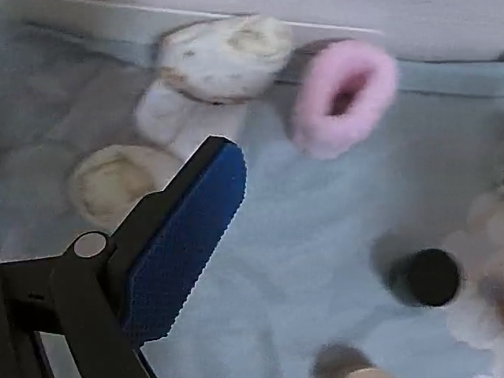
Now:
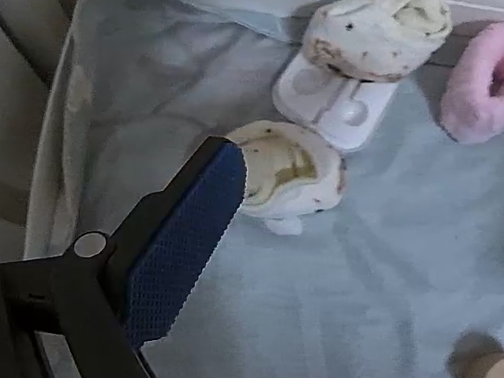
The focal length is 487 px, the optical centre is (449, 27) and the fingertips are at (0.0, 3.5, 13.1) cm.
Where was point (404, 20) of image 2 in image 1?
[240, 44]
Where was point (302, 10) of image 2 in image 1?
[157, 37]
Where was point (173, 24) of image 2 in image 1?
[48, 56]
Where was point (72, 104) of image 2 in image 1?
out of view
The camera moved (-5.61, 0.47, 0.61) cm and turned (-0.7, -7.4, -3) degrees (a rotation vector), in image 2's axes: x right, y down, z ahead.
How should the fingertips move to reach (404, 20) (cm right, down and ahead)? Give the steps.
Same point in image 1: (240, 44)
Lens distortion: too large to triangulate
Estimated depth ≈ 26.0 cm
Right of the camera = (x − centre x) × depth ÷ focal length = (404 − 449) × 26.0 ÷ 487 = -2.4 cm
Down from the camera = (y − centre y) × depth ÷ focal length = (20 − 27) × 26.0 ÷ 487 = -0.4 cm
From the fingertips = (right, down, depth) − fingertips = (-2.4, -0.4, 26.0) − (0.0, 3.5, 13.1) = (-2.4, -3.9, 12.9) cm
Would the fingertips close on that exact spot? no
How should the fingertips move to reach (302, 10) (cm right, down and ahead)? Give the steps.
Same point in image 1: (157, 37)
Lens distortion: too large to triangulate
Estimated depth ≈ 26.6 cm
Right of the camera ≈ -8.3 cm
Down from the camera ≈ -0.9 cm
From the fingertips = (right, down, depth) − fingertips = (-8.3, -0.9, 26.6) − (0.0, 3.5, 13.1) = (-8.3, -4.4, 13.5) cm
Would the fingertips close on that exact spot? no
